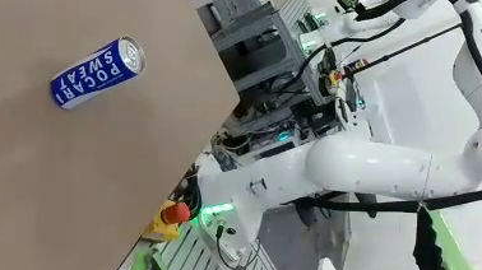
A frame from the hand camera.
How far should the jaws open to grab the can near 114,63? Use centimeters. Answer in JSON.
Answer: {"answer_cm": 4.8}
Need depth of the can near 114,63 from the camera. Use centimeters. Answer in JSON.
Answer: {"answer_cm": 54.5}
